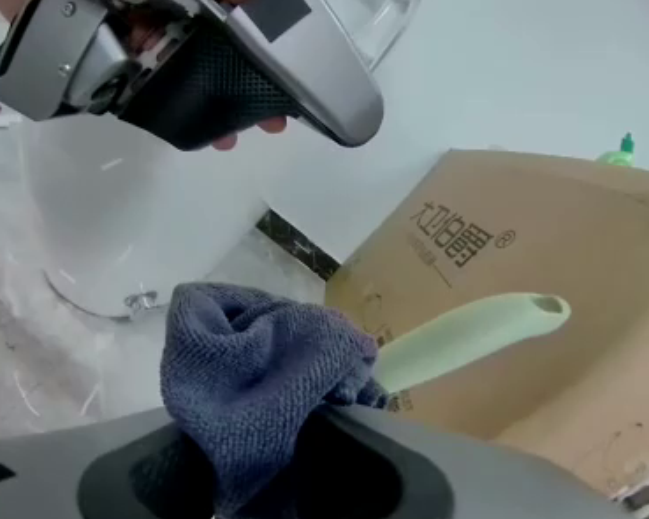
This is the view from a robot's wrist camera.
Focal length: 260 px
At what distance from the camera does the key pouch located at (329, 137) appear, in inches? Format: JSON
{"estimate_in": null}
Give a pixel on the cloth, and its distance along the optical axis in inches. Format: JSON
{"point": [248, 373], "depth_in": 3.2}
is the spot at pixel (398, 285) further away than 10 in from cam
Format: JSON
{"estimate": true}
